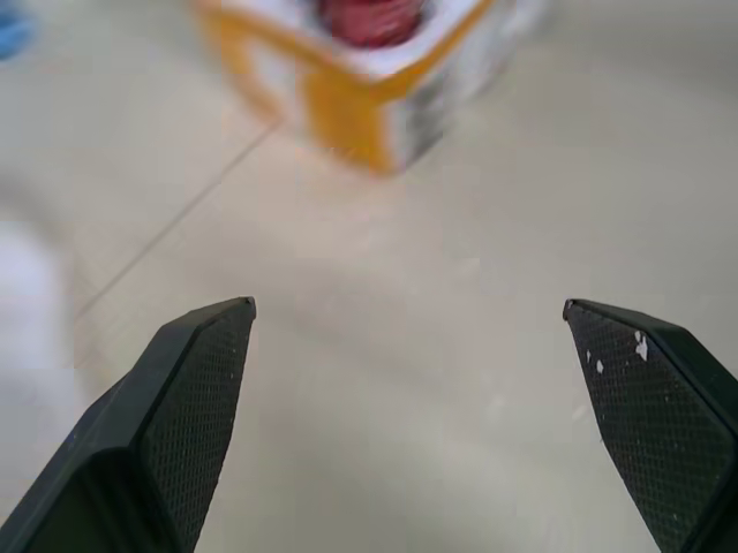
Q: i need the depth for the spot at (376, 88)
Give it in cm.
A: 23.0
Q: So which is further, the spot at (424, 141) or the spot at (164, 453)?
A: spot at (424, 141)
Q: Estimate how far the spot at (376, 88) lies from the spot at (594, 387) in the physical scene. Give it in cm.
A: 18.7
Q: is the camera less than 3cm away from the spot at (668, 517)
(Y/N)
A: N
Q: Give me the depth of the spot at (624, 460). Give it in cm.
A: 8.1
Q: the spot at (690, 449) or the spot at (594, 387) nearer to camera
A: spot at (690, 449)
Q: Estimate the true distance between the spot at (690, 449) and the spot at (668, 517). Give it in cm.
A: 1.3
